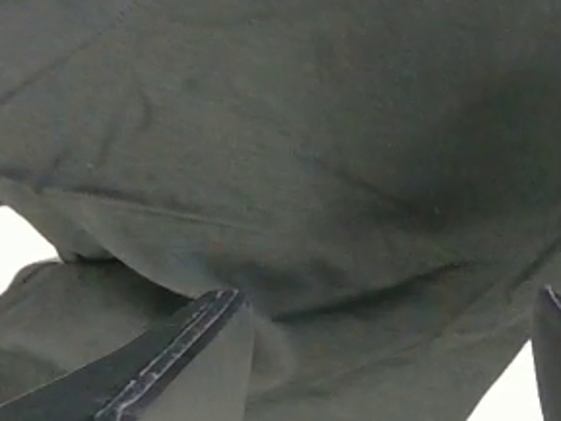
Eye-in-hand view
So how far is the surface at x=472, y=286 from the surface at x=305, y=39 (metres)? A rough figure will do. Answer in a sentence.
A string stretched from the surface at x=472, y=286 to the surface at x=305, y=39 would measure 0.07 metres.

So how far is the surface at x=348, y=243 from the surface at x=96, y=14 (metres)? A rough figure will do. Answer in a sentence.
A string stretched from the surface at x=348, y=243 to the surface at x=96, y=14 would measure 0.07 metres.

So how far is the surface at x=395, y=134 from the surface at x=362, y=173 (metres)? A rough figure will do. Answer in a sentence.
A string stretched from the surface at x=395, y=134 to the surface at x=362, y=173 would measure 0.01 metres.

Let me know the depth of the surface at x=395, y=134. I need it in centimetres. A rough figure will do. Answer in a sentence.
Measured from the camera, the surface at x=395, y=134 is 16 centimetres away.

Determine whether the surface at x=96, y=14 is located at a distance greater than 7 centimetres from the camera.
yes

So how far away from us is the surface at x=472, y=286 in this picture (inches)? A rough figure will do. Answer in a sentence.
The surface at x=472, y=286 sits 7 inches from the camera.

